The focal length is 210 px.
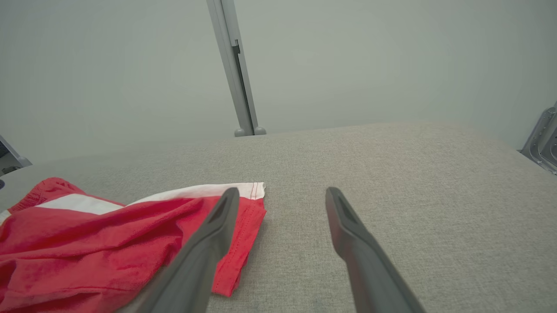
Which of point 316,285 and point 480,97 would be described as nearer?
point 316,285

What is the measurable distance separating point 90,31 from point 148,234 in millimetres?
747

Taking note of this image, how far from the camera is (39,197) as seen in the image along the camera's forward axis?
9.26 inches

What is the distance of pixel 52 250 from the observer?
0.17 meters

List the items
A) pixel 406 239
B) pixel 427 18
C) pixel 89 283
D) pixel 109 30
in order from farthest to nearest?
1. pixel 109 30
2. pixel 427 18
3. pixel 406 239
4. pixel 89 283

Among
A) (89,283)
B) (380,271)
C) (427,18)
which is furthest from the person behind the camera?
(427,18)

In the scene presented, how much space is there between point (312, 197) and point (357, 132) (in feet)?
0.66

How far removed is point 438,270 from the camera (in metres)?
0.17

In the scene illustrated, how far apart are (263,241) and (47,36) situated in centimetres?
92.4

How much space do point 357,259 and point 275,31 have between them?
0.66 m

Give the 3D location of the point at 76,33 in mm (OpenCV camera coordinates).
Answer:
(-588, -413, 601)

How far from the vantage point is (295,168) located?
30.4 cm

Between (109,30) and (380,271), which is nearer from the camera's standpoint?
(380,271)

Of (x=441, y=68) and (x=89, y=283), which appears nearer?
(x=89, y=283)

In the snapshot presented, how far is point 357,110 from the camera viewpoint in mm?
702

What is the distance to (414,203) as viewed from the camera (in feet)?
0.76

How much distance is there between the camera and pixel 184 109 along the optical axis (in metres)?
0.73

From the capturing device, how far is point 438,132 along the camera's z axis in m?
0.36

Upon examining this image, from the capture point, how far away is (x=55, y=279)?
0.16 meters

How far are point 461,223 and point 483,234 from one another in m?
0.02

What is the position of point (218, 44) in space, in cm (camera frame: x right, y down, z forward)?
(-16.7, -37.1, 61.0)

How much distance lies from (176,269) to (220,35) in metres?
0.69

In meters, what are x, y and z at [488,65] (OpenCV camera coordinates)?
(0.615, -0.313, 0.592)
